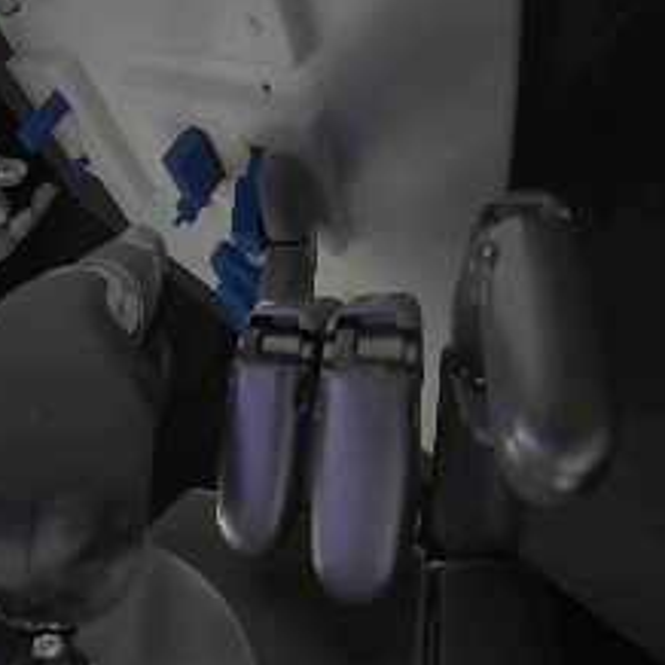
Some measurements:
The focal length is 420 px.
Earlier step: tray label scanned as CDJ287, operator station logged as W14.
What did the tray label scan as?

The tray label scanned as CDJ287.

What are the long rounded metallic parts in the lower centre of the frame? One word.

Fingers

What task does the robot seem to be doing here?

It looks like a robotic hand is reaching for or handling small parts on a pale surface.

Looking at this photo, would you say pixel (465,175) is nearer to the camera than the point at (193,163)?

yes

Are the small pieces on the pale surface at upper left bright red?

No, those pieces are blue.

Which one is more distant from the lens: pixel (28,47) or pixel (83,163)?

pixel (83,163)

